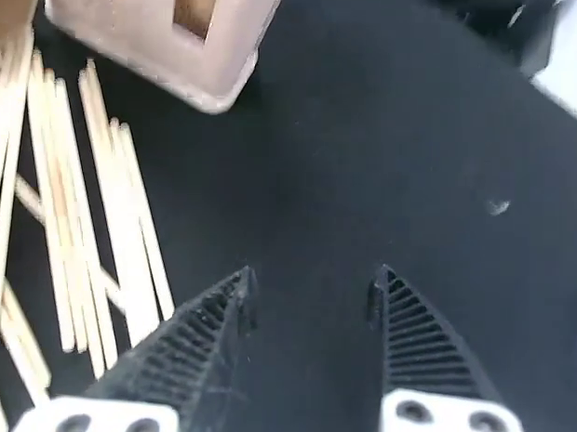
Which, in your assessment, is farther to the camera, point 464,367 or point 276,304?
point 276,304

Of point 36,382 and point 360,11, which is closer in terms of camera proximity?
point 36,382

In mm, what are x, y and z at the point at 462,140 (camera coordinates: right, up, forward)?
(152, 66, 371)

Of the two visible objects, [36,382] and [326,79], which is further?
[326,79]

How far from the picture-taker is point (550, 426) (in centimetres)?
33.8

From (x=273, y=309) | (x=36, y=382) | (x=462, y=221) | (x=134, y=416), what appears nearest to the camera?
(x=134, y=416)

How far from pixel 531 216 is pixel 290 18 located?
271mm

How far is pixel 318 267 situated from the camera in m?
0.299

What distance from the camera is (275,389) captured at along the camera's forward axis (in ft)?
0.889

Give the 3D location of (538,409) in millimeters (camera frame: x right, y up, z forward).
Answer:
(199, -154, 339)

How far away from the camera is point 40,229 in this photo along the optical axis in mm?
241

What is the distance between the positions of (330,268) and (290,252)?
1.28 inches

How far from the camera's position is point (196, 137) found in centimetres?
28.8

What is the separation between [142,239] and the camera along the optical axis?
260mm

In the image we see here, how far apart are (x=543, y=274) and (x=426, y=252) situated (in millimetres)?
119

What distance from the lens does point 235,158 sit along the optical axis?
0.965 ft

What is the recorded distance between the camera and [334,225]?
310 millimetres

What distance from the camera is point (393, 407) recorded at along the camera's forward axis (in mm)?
76

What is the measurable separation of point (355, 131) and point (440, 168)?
82 mm

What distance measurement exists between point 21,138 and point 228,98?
132 mm

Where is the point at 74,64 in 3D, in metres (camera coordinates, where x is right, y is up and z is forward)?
(-0.137, 0.097, 0.270)

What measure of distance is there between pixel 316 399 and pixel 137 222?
16.2 cm

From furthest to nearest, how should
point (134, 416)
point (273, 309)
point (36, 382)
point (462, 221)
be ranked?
point (462, 221) > point (273, 309) > point (36, 382) > point (134, 416)
